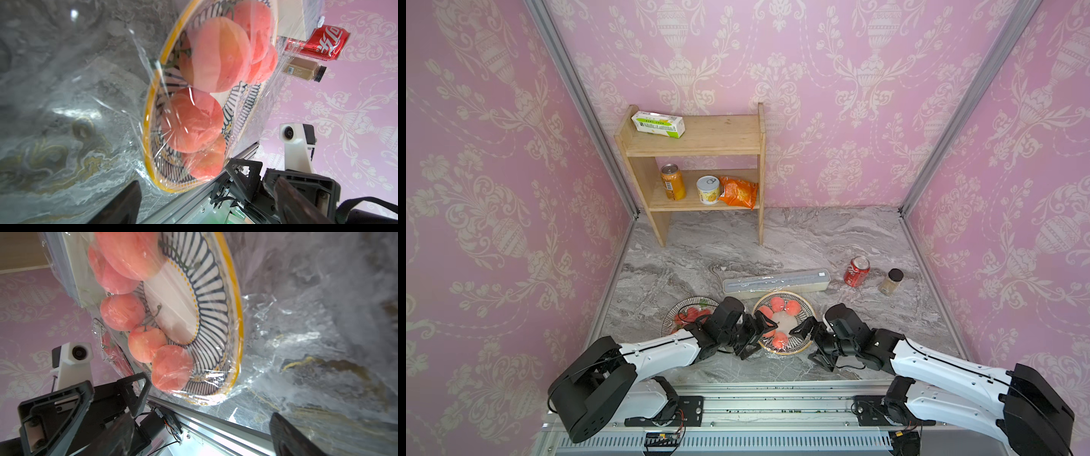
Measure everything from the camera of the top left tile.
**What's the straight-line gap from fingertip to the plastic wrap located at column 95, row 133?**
8.0 cm

